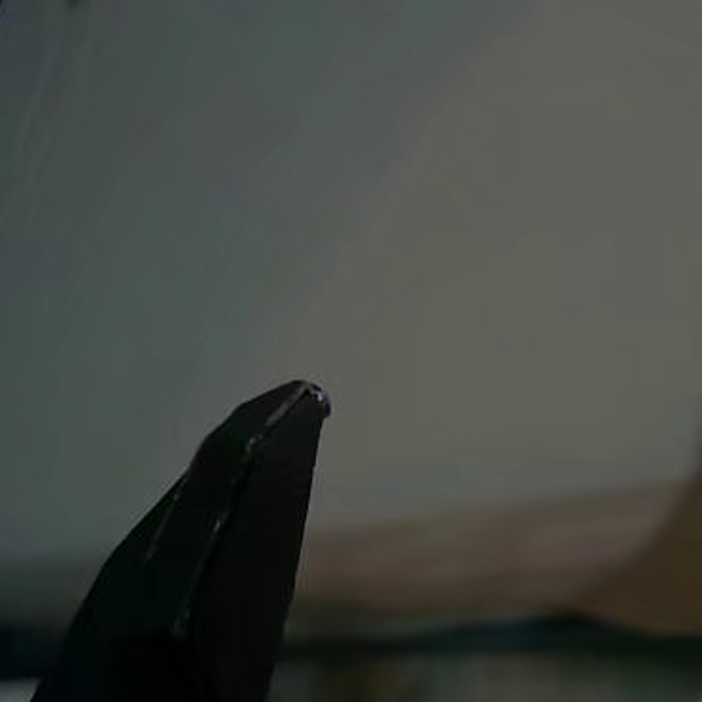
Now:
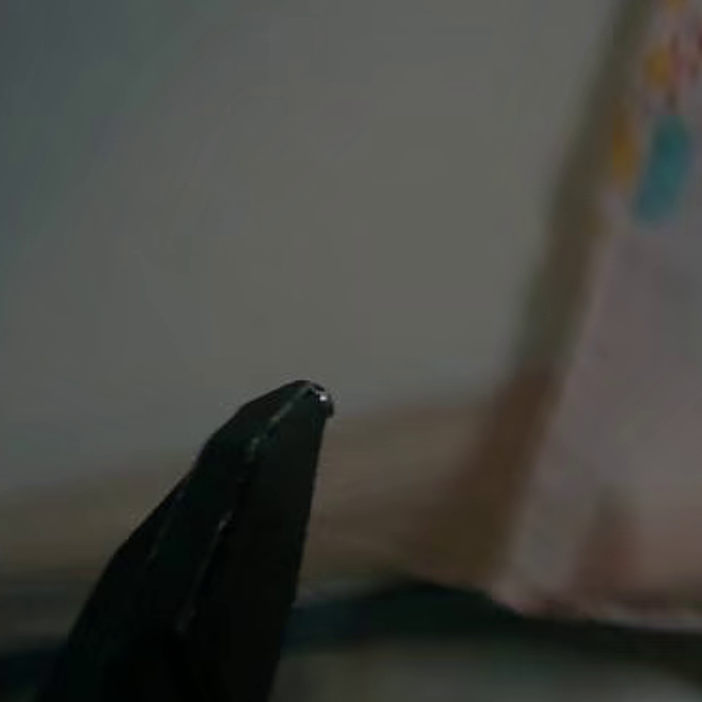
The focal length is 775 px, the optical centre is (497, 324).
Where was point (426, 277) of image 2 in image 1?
[617, 365]
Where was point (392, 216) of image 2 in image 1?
[584, 304]
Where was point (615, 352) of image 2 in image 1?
out of view
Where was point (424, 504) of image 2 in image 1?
[608, 568]
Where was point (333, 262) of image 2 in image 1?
[531, 345]
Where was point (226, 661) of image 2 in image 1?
on the gripper
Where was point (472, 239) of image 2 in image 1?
[659, 331]
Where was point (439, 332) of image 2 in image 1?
[629, 419]
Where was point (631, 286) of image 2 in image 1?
out of view
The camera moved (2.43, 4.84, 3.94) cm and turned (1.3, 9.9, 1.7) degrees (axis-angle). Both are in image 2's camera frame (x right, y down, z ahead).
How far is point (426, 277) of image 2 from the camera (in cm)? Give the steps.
In image 1: (617, 365)
Lens distortion: small
With the camera's turn undone = (617, 365) rotated by (-1.3, -9.9, -1.7) degrees = (484, 381)
Disparity in y = 381 − 277 = 104 px
Pixels from centre = 381 − 324 = 57 px
Depth = (focal length × move down − pixels from centre × move ahead) / disparity = (775 × 4.84 − 57 × 3.94) / 104 = (3751 − 224.58) / 104 = 3526.42 / 104 = 33.9 cm
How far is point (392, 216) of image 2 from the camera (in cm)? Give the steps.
In image 1: (584, 304)
Lens distortion: small
With the camera's turn undone = (584, 304) rotated by (-1.3, -9.9, -1.7) degrees = (449, 321)
Disparity in y = 321 − 216 = 105 px
Pixels from centre = 321 − 324 = -3 px
Depth = (focal length × move down − pixels from centre × move ahead) / disparity = (775 × 4.84 − (-3) × 3.94) / 105 = (3751 − (-11.82)) / 105 = 3762.82 / 105 = 35.8 cm
